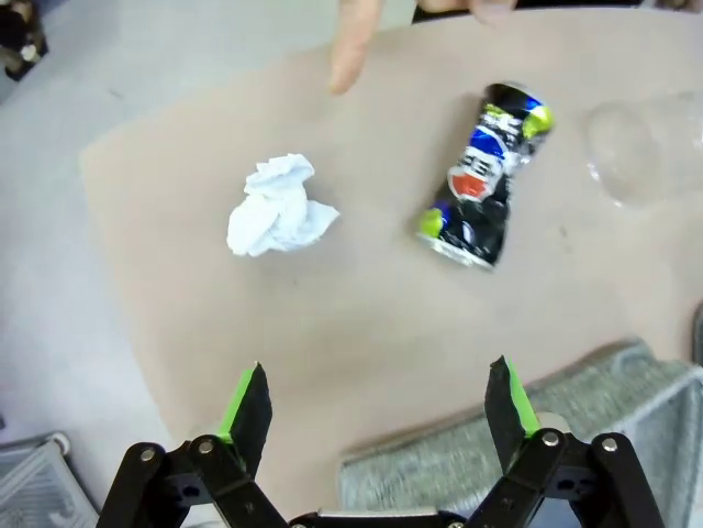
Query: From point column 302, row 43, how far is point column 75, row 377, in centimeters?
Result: 136 cm
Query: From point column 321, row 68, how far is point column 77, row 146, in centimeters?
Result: 126 cm
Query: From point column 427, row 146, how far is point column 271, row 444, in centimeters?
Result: 23 cm
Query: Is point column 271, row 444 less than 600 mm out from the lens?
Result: Yep
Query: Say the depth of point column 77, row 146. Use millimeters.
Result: 1064 mm
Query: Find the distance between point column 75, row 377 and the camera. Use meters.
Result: 1.12 m
